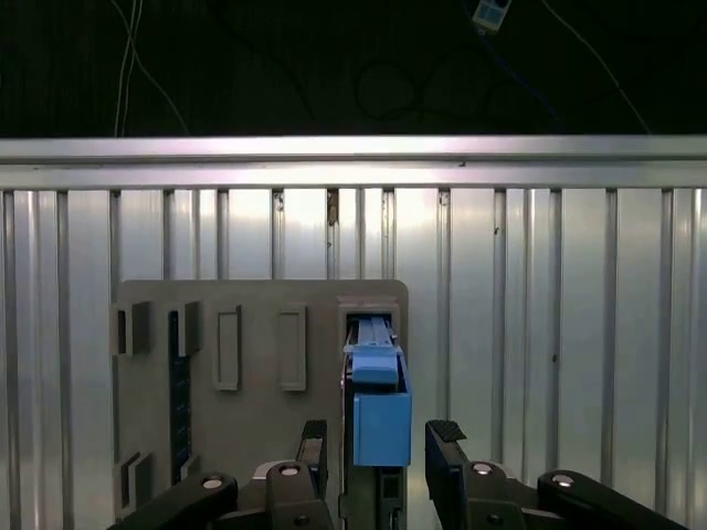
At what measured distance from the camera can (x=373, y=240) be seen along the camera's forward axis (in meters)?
0.32

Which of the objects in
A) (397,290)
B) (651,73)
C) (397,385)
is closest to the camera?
(397,385)

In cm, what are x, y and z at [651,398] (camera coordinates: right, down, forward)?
(21.9, 9.3, 31.6)

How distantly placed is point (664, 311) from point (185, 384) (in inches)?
13.67

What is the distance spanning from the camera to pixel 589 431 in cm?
31.7

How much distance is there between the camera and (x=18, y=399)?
0.33 meters

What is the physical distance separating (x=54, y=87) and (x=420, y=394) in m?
1.34

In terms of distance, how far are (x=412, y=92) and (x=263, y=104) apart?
1.288 ft

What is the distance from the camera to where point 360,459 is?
15.8 cm

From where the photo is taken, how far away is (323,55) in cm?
114.4

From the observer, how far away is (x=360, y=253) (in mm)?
319

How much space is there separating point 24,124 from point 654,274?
4.774ft

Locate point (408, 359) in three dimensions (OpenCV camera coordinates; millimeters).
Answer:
(41, 65, 317)

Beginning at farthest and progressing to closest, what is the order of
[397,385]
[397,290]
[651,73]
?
[651,73], [397,290], [397,385]

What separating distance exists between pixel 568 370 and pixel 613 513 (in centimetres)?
24.4

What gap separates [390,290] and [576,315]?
0.448ft

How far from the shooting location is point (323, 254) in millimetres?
317

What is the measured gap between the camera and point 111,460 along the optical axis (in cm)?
32.5

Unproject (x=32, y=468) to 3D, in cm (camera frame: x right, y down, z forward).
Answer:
(-24.0, 15.0, 32.6)

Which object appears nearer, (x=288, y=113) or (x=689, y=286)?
(x=689, y=286)

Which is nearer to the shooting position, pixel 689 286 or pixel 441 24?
pixel 689 286

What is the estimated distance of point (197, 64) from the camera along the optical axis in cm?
115.6

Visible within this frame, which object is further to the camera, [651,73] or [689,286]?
[651,73]
